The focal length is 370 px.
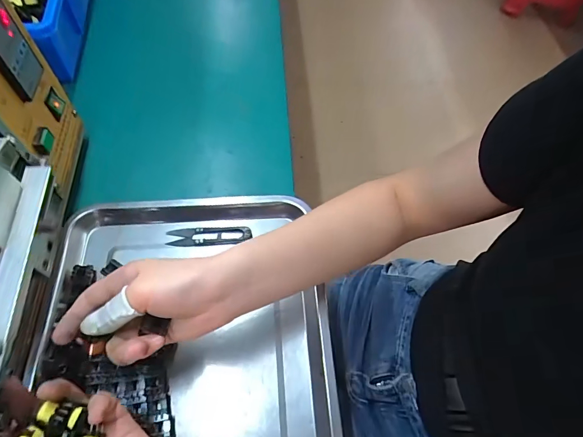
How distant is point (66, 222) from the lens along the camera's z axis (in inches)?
16.82

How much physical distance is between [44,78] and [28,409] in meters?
0.333

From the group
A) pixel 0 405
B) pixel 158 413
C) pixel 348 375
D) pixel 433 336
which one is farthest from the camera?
pixel 348 375

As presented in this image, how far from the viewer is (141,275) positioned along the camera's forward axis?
292 mm

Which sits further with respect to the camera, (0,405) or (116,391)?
(116,391)

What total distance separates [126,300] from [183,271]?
0.149 ft

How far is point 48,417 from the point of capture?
0.879 feet

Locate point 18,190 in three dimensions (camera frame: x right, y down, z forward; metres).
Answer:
(-0.215, -0.022, 0.294)

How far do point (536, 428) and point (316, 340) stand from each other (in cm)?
23.1

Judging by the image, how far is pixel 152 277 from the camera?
28.7 cm

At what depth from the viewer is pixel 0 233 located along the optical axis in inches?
10.68

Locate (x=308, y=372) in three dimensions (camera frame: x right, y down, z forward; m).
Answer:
(0.018, 0.161, 0.391)

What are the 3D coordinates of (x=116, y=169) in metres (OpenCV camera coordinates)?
(-0.404, -0.113, 0.864)

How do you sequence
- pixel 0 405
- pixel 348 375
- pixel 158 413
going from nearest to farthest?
pixel 0 405 < pixel 158 413 < pixel 348 375

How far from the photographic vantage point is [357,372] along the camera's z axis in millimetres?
484

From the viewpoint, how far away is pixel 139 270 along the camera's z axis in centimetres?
29.9

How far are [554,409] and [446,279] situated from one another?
0.174 metres

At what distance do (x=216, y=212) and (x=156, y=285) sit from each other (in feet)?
0.623

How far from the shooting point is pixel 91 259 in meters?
0.485

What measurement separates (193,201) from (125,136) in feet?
1.548

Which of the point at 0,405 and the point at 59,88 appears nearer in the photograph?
the point at 0,405

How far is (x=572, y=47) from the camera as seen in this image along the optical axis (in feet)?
5.084

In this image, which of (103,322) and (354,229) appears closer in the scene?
(103,322)
